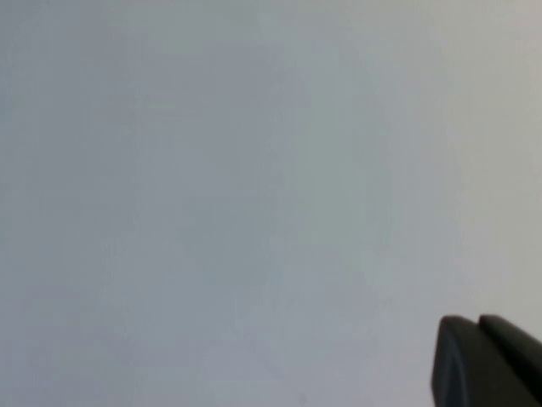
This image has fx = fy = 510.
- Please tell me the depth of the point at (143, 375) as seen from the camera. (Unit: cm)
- 32.6 cm
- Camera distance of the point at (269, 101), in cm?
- 32.0 cm
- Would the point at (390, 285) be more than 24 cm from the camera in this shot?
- yes
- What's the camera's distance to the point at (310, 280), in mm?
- 322 mm
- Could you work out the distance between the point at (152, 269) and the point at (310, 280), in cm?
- 9.9 cm
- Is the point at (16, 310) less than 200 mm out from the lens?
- no
